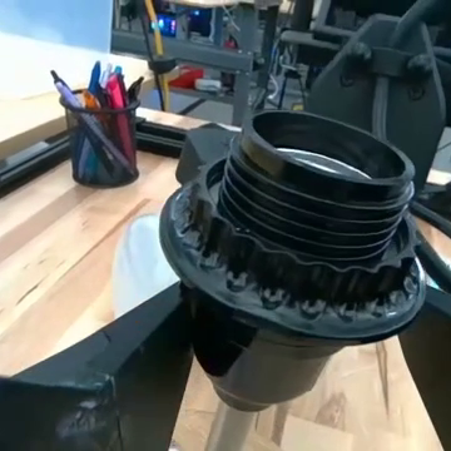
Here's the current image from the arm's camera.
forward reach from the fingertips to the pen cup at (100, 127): 37.5 cm
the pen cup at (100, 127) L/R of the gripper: left
